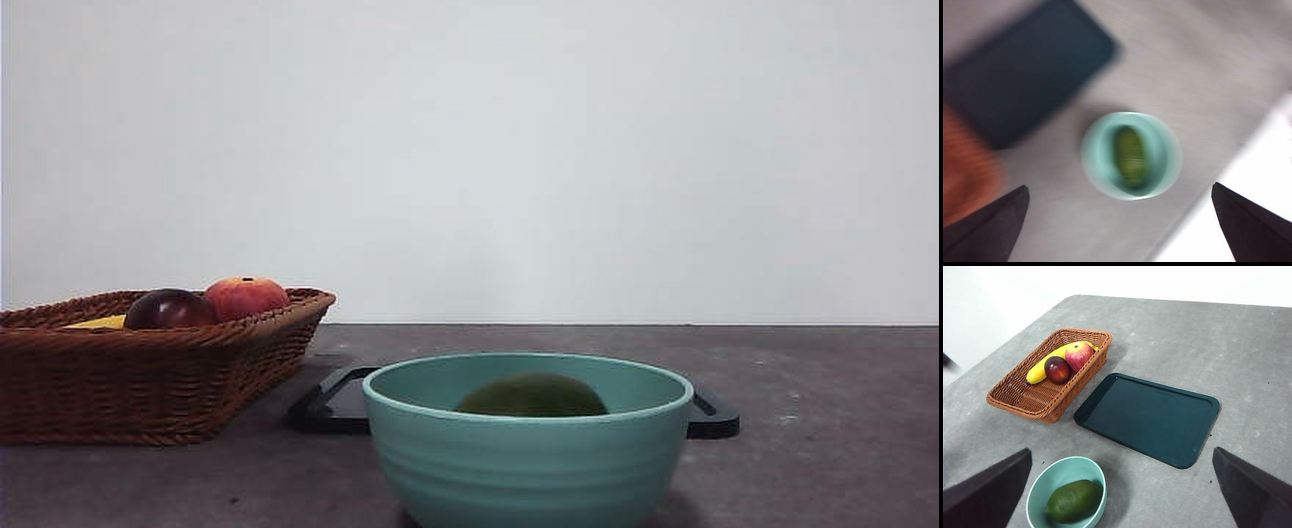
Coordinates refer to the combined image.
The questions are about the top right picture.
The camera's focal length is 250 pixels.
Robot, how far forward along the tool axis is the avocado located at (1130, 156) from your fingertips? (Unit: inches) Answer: 8.3 in.
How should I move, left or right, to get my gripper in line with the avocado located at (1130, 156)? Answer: Right.
